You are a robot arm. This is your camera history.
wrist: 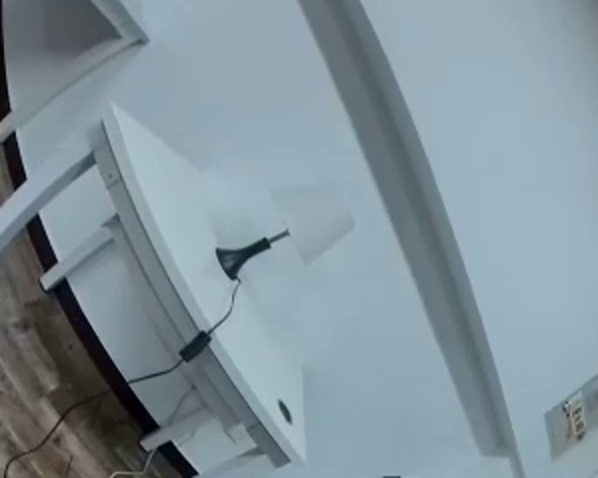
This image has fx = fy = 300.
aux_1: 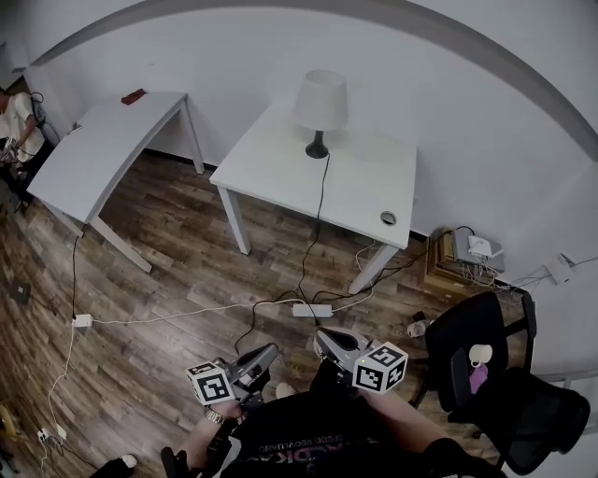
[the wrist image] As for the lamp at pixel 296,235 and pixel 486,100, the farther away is pixel 486,100.
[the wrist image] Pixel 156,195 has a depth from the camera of 61.3 cm.
